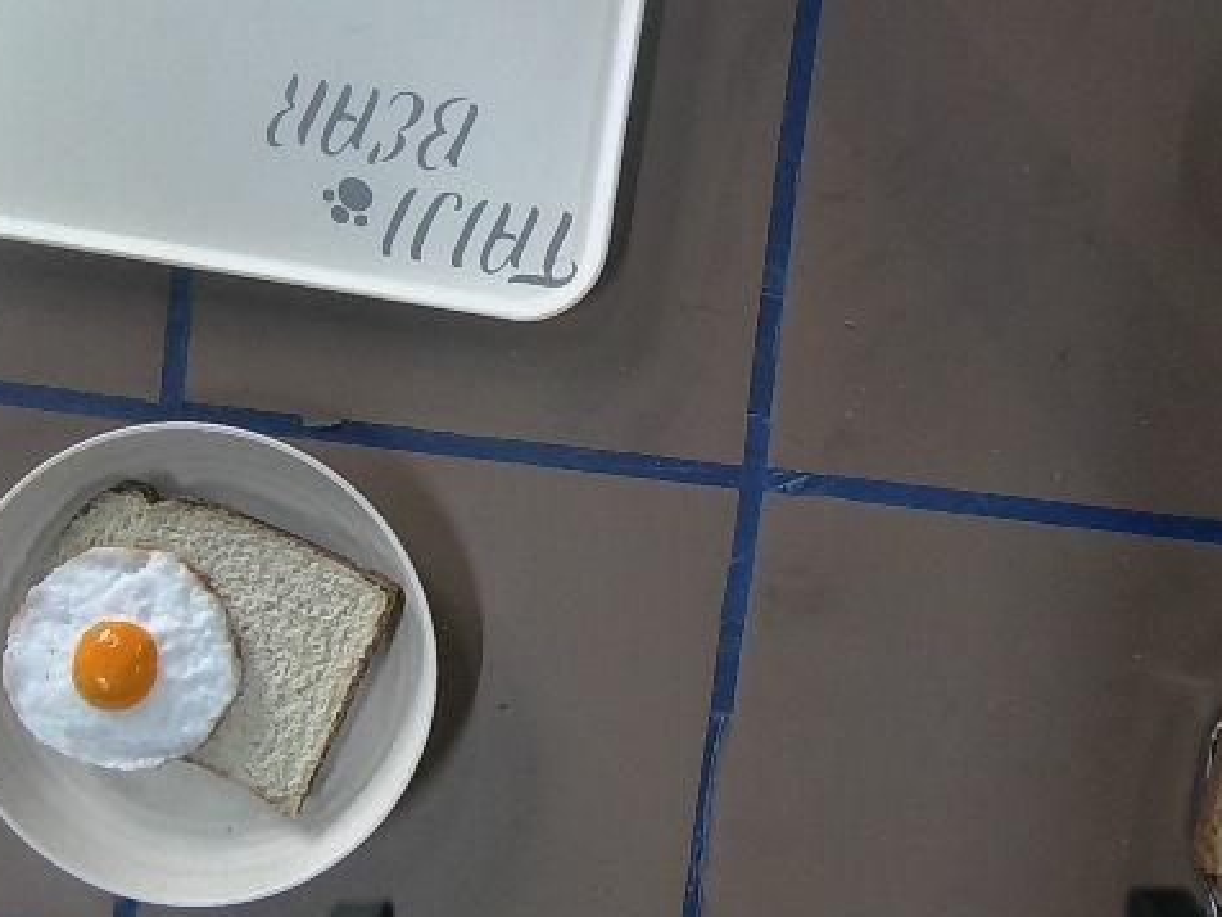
> Looking at a transparency of this image from the side where it reads correctly, is the plate at pixel (173,836) to the right or left?
left
> Centered and lined up on top of the fried egg at pixel (121,651), would the plate at pixel (173,836) extend past both ends of it?
yes
